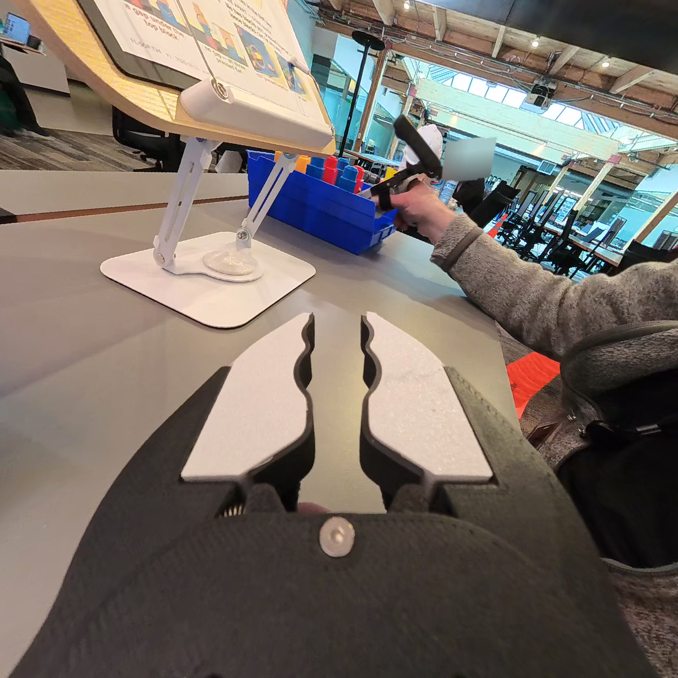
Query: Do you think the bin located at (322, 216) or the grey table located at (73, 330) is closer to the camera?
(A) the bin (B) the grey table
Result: (B) the grey table
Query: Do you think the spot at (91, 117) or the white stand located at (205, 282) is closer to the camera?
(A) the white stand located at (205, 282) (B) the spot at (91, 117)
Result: (A) the white stand located at (205, 282)
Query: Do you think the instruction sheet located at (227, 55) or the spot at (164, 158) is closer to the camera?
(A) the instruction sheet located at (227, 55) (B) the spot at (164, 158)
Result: (A) the instruction sheet located at (227, 55)
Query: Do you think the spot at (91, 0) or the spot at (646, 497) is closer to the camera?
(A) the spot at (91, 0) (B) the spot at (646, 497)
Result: (A) the spot at (91, 0)
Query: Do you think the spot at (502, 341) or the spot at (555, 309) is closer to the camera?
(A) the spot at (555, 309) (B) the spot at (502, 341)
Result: (A) the spot at (555, 309)
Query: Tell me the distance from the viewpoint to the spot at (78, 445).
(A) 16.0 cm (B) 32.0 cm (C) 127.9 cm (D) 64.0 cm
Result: (A) 16.0 cm
